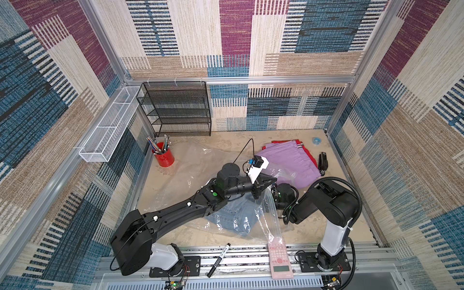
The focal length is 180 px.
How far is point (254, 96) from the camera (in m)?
1.07
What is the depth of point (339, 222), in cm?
49.8
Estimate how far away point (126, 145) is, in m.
0.97
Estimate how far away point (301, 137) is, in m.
1.21
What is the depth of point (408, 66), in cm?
68.4
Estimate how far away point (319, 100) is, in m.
1.09
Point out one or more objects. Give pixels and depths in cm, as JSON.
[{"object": "red folded trousers", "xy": [298, 143], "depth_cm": 111.2}, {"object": "red pen cup", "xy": [165, 158], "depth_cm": 101.5}, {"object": "small black device", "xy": [322, 166], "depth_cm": 100.1}, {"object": "black wire mesh shelf", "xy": [176, 108], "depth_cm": 111.8}, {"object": "pink calculator", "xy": [281, 265], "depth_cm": 73.8}, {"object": "white wire mesh basket", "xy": [102, 143], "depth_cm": 72.5}]
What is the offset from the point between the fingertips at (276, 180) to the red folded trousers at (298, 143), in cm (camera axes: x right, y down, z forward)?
23.6, -15.4, 43.4
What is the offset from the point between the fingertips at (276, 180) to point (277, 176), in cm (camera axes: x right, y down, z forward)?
0.4, -1.3, -0.1
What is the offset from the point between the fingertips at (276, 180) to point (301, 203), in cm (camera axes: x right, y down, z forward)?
8.8, 8.4, -1.2
